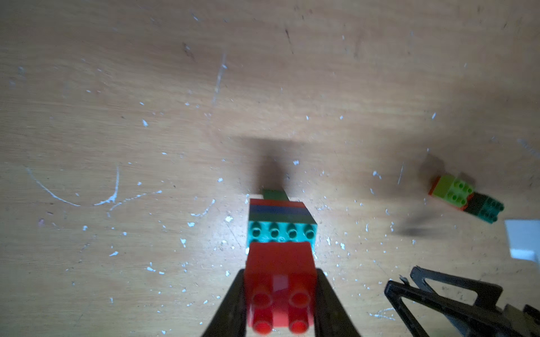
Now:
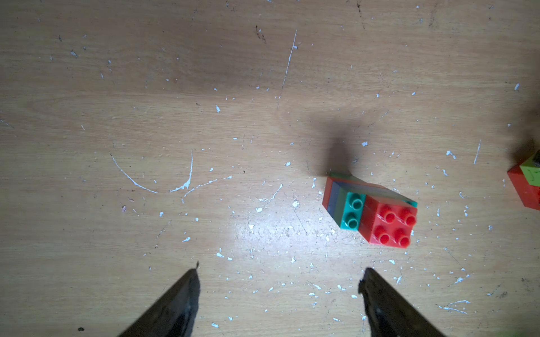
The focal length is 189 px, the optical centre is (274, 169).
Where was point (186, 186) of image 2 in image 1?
[112, 200]
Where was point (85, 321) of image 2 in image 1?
out of view
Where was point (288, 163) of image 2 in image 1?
[220, 179]
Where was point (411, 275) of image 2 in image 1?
[343, 286]
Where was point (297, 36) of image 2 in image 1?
[227, 56]
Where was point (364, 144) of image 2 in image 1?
[295, 163]
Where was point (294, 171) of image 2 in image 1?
[227, 187]
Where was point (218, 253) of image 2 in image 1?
[148, 267]
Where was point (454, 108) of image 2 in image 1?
[379, 132]
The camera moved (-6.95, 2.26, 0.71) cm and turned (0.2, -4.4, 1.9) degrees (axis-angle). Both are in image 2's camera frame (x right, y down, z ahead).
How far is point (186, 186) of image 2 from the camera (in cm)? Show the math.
Match in image 1: (112, 200)
Lens distortion: small
With the camera's turn undone = (112, 200) rotated by (-0.2, 4.4, -1.9) degrees = (137, 204)
Parallax in x = 137 - 186 = -49 px
Pixels from centre = 137 - 274 = -137 px
Depth = (focal length × move right - pixels from centre × move ahead) / parallax = (189 × (-6.95) - (-137) × 0.71) / (-49) = (-1313.55 - (-97.27)) / (-49) = -1216.28 / (-49) = 24.8 cm
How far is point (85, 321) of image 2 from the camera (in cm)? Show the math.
Match in image 1: out of view, so can't triangulate
Depth ≈ 27.5 cm
